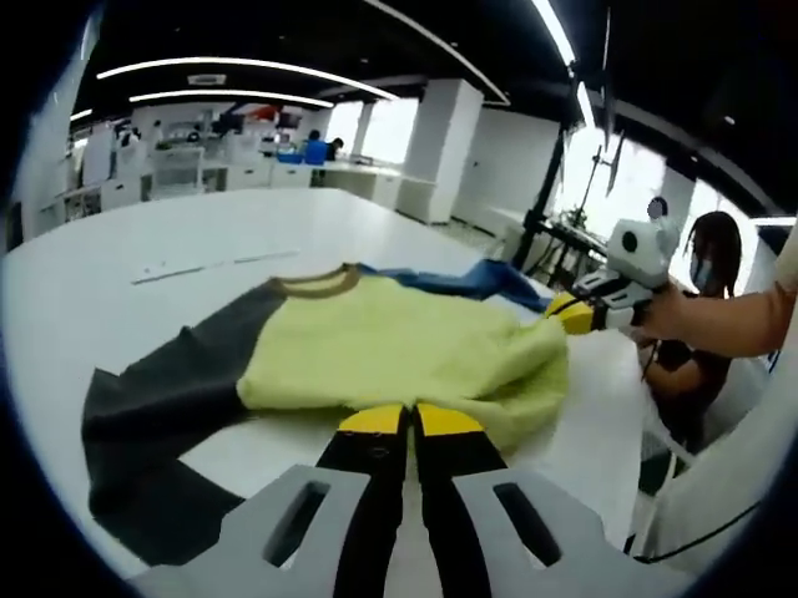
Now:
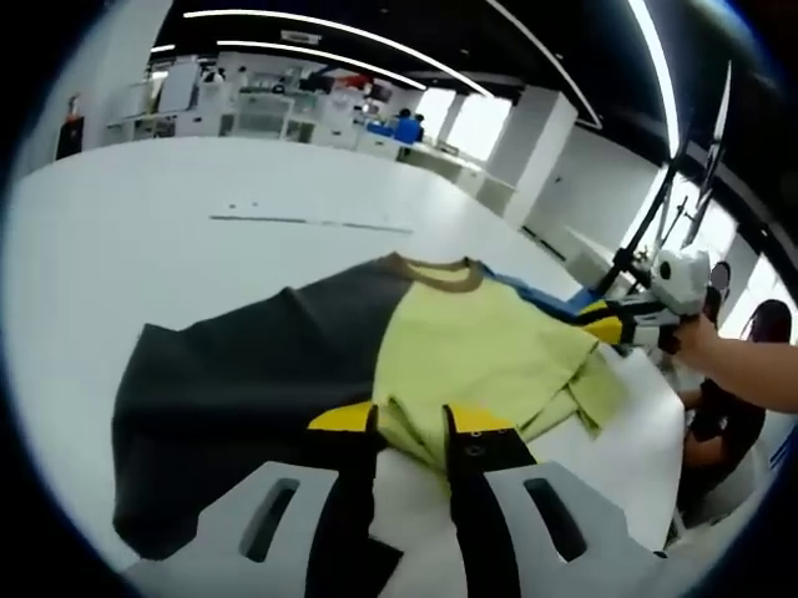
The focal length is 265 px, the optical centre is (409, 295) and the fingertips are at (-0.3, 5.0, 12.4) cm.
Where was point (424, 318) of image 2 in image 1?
[296, 325]
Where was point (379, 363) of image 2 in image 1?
[251, 368]
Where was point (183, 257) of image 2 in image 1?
[115, 320]
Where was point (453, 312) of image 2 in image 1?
[326, 314]
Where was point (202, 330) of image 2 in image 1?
[133, 370]
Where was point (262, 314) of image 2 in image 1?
[170, 349]
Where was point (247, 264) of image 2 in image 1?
[160, 315]
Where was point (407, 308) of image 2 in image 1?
[277, 321]
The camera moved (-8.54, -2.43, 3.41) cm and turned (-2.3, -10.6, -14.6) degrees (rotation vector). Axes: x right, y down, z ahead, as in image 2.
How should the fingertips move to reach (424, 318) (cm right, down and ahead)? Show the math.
In image 1: (296, 325)
Lens distortion: too large to triangulate
Depth by eye ~ 23.4 cm
Right of the camera = (x - centre x) * depth / focal length = (424 - 409) * 23.4 / 265 = 1.3 cm
Down from the camera = (y - centre y) * depth / focal length = (318 - 295) * 23.4 / 265 = 2.0 cm
From the fingertips = (right, down, depth) - fingertips = (1.3, 2.0, 23.4) - (-0.3, 5.0, 12.4) = (1.6, -3.0, 11.0) cm
If I closed now, would that point be between the fingertips? no
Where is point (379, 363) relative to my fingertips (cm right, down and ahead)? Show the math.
In image 1: (251, 368)
Lens distortion: too large to triangulate
Depth by eye ~ 17.7 cm
Right of the camera ~ -2.1 cm
Down from the camera ~ 4.7 cm
From the fingertips = (right, down, depth) - fingertips = (-2.1, 4.7, 17.7) - (-0.3, 5.0, 12.4) = (-1.8, -0.3, 5.3) cm
If I closed now, would that point be between the fingertips? no
